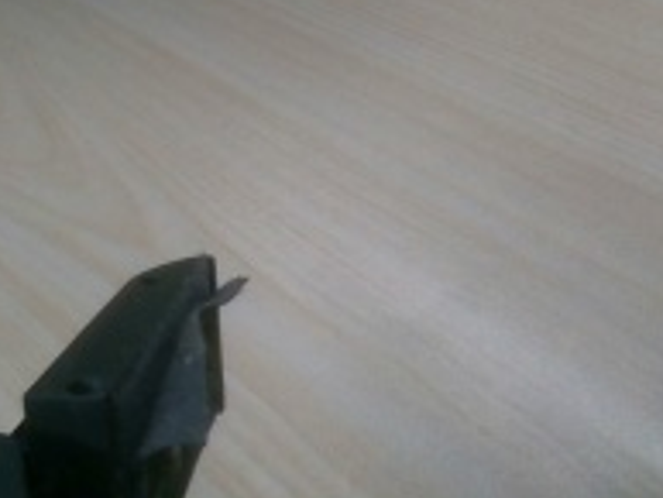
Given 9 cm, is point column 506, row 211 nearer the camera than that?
No.

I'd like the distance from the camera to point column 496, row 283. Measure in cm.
Around 15.2 cm.

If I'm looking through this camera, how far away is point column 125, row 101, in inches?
Around 8.4 in.

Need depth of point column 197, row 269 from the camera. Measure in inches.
Around 3.7 in.

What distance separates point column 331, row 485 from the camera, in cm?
Around 13.6 cm.

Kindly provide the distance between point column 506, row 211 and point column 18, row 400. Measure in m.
Around 0.113 m.

